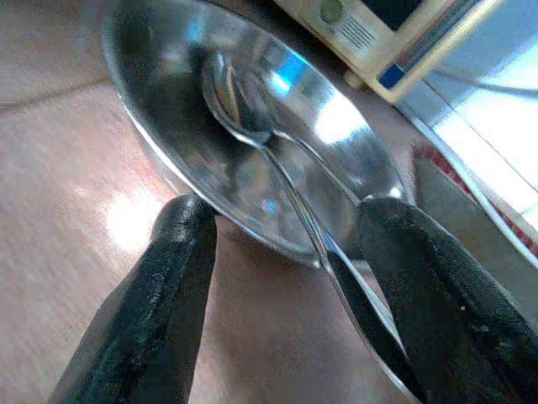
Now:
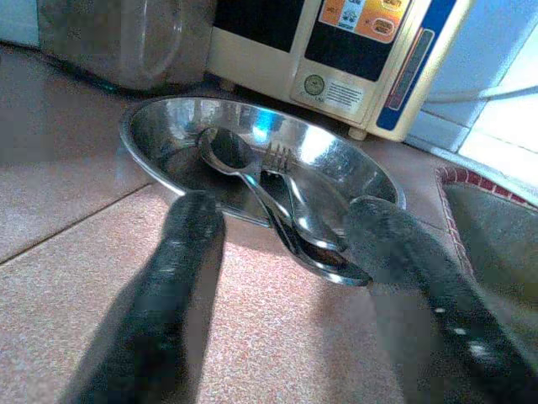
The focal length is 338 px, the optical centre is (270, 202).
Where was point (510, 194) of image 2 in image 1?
[462, 184]
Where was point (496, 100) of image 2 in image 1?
[489, 90]
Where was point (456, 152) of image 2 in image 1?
[431, 128]
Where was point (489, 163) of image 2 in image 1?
[455, 148]
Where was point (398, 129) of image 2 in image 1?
[395, 90]
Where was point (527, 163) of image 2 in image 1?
[486, 159]
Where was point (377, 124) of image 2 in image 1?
[377, 79]
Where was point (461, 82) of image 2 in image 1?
[466, 60]
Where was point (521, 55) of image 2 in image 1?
[530, 53]
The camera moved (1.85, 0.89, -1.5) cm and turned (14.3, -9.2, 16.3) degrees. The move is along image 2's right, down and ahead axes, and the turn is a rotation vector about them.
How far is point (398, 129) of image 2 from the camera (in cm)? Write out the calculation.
Same point in image 1: (395, 90)
Lens distortion: small
With the camera's turn undone = (395, 90) rotated by (-14.3, 9.2, -16.3) degrees = (424, 135)
Shift in x = 424 - 398 = 26 px
Pixels from centre = 424 - 270 = 154 px
Depth = (focal length · move right - pixels from centre · move ahead) / shift = (338 · 1.85 - 154 · (-1.5)) / 26 = (625.3 - (-231)) / 26 = 856.3 / 26 = 32.9 cm
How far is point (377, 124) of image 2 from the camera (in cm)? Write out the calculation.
Same point in image 1: (377, 79)
Lens distortion: small
With the camera's turn undone = (377, 79) rotated by (-14.3, 9.2, -16.3) degrees = (402, 131)
Shift in x = 402 - 377 = 25 px
Pixels from centre = 402 - 270 = 132 px
Depth = (focal length · move right - pixels from centre · move ahead) / shift = (338 · 1.85 - 132 · (-1.5)) / 25 = (625.3 - (-198)) / 25 = 823.3 / 25 = 32.9 cm
